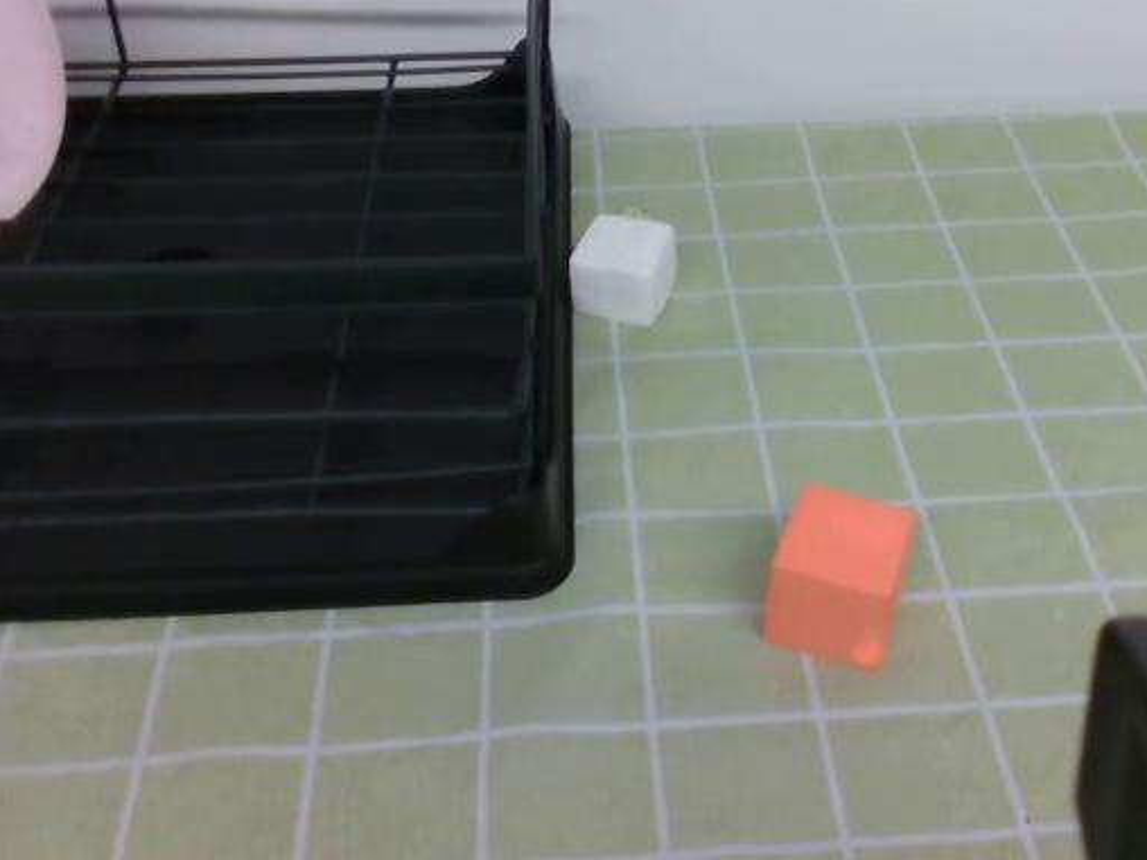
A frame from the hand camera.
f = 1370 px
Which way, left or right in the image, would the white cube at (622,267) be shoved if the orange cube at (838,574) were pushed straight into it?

left

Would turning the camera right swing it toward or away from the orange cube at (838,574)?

toward

